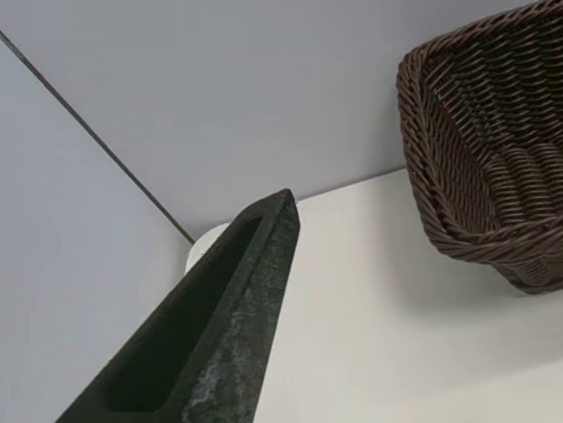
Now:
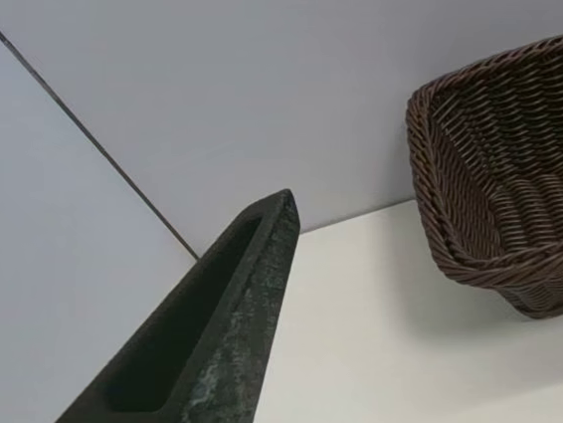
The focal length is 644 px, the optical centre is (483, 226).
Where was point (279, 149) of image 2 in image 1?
[263, 115]
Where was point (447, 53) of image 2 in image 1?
[440, 13]
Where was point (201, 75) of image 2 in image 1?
[178, 35]
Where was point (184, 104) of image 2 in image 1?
[161, 66]
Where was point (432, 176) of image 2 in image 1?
[424, 145]
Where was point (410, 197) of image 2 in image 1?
[401, 166]
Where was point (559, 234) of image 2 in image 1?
[557, 206]
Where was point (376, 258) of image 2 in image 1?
[366, 229]
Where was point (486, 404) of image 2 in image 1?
[480, 383]
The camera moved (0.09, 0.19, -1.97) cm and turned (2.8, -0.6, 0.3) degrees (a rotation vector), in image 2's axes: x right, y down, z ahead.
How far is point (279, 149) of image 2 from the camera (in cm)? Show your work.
Same point in image 1: (263, 115)
Lens distortion: small
Without the rotation = (263, 115) rotated by (-2.8, 0.6, -0.3) degrees = (272, 149)
Parallax in x = 272 - 279 = -7 px, too small to triangulate
Depth by eye: about 49.9 cm
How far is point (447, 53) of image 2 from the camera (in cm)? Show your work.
Same point in image 1: (440, 13)
Lens distortion: small
Without the rotation = (440, 13) rotated by (-2.8, 0.6, -0.3) degrees = (446, 48)
Parallax in y = 48 - 53 = -5 px, too small to triangulate
Depth by eye: about 46.6 cm
